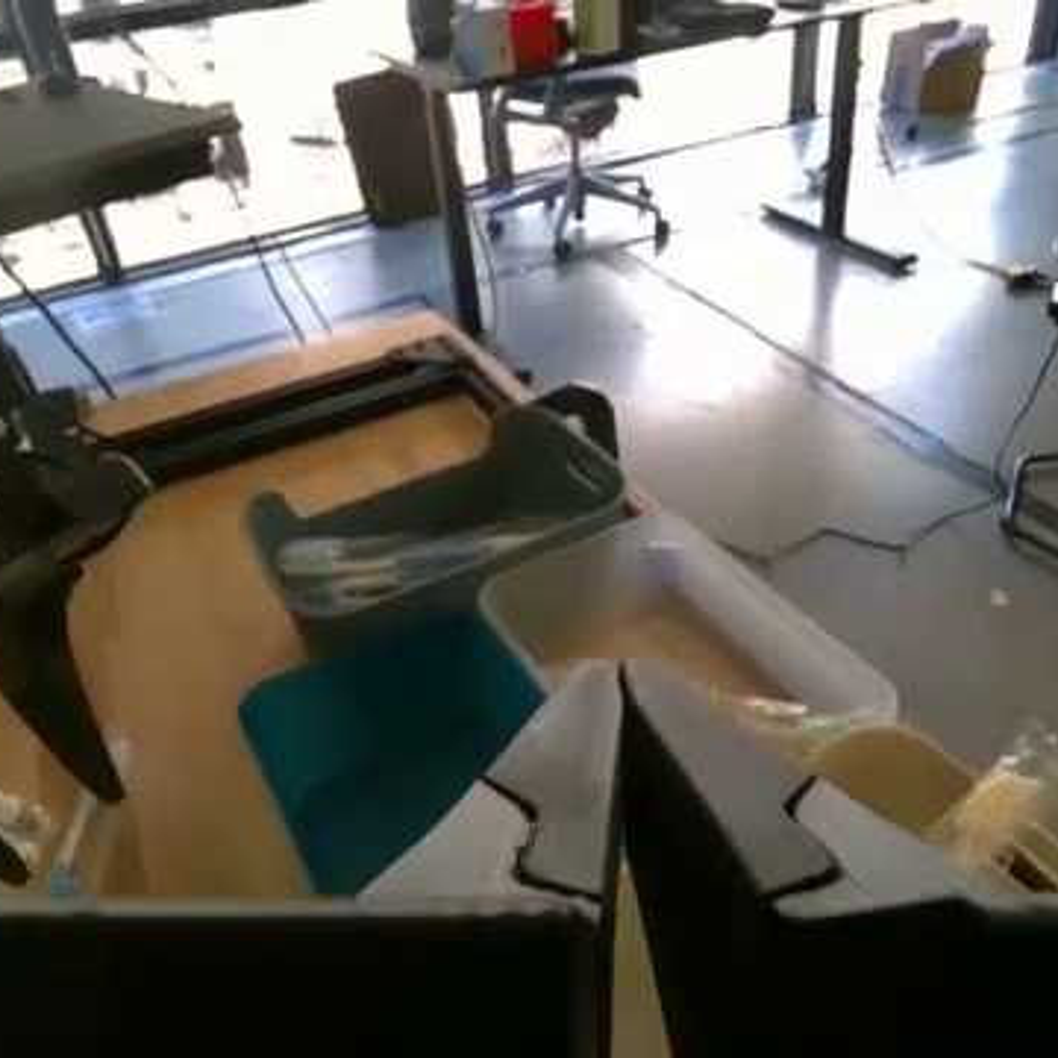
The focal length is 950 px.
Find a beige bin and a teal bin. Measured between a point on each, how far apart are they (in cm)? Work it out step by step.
Beige bin: at (883, 762), depth ≈ 37.3 cm
Teal bin: at (386, 721), depth ≈ 49.4 cm
Offset in the image plane ≈ 21.5 cm
Depth offset = 49.4 - 37.3 = 12.1 cm
Distance = √(offset in the image plane² + depth offset²) = √(21.5² + 12.1²) = 24.7 cm
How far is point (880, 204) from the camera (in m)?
3.571
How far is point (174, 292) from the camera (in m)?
3.499
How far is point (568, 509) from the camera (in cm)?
56.4
